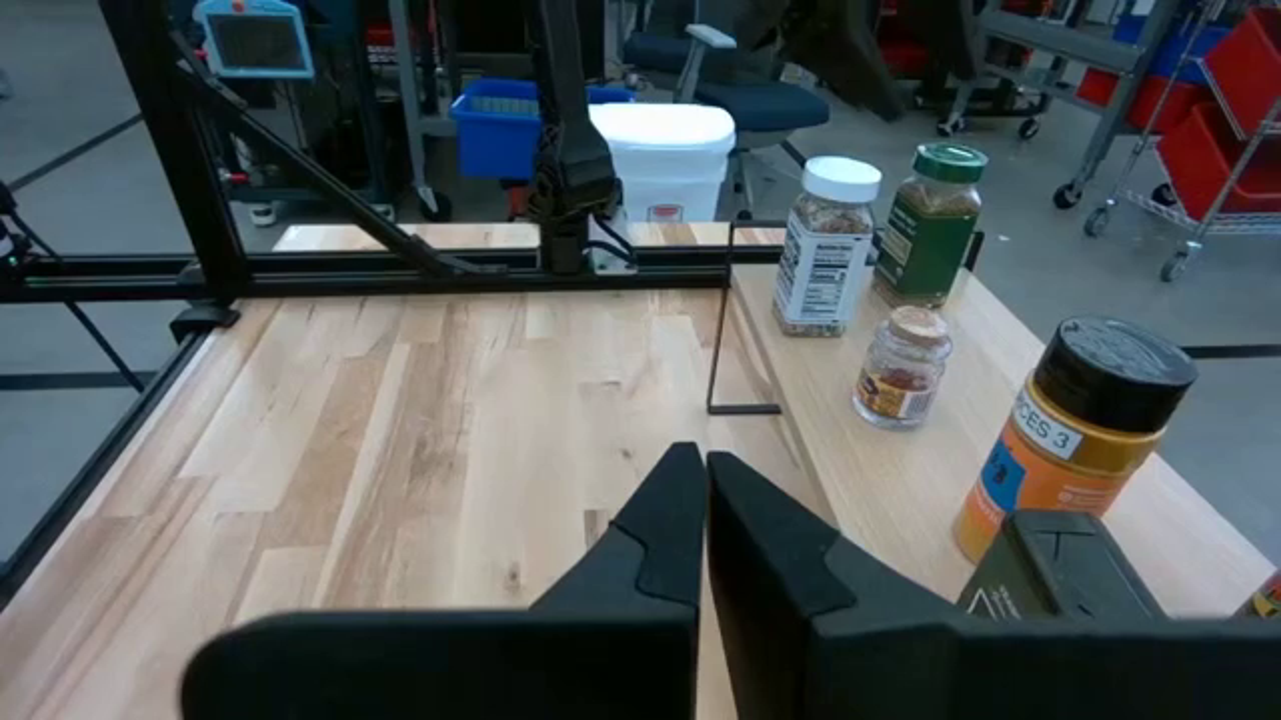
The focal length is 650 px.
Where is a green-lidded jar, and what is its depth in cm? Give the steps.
Location: (935, 207)
Endpoints: (891, 212), (969, 240)
Apparent size = √((969 − 891)² + (240 − 212)²) = 83 px
True size ≈ 5.3 cm
Distance from the camera = focal length × true size / apparent size = 650 × 5.3 / 83 = 41.5 cm
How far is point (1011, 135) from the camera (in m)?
4.092
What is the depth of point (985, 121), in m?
4.318
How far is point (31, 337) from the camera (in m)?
1.893
